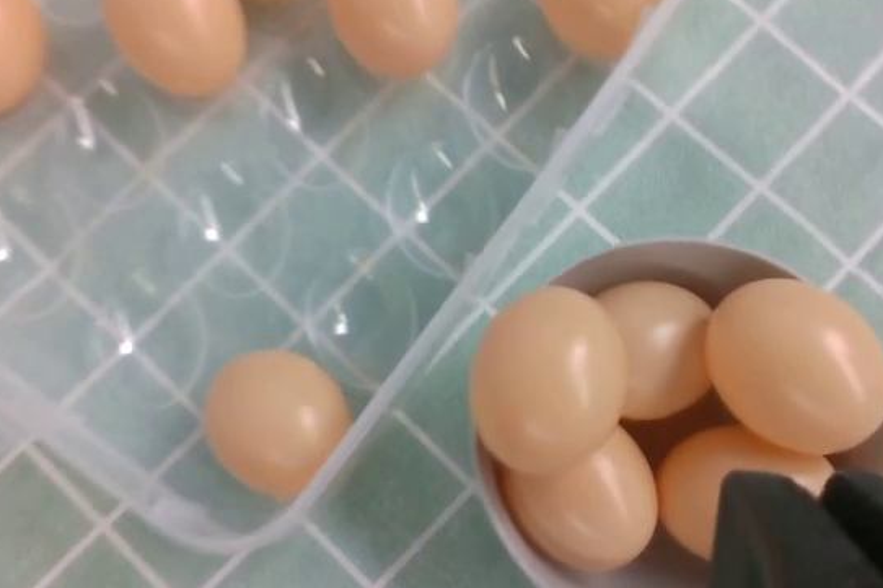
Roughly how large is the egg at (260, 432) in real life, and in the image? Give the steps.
Physical size ≈ 4.1 cm
Opposite edges: (230, 473), (313, 363)
Size in pixels = √((313 − 230)² + (473 − 363)²) = 138 px
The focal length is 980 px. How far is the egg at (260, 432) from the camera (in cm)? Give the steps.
Depth = focal length × physical size / size in pixels = 980 × 4.1 / 138 = 29.1 cm
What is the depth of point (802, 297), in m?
0.266
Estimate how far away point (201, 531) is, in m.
0.312
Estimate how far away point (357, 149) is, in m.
0.339
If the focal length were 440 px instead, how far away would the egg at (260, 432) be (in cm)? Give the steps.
Depth = focal length × physical size / size in pixels = 440 × 4.1 / 138 = 13.1 cm
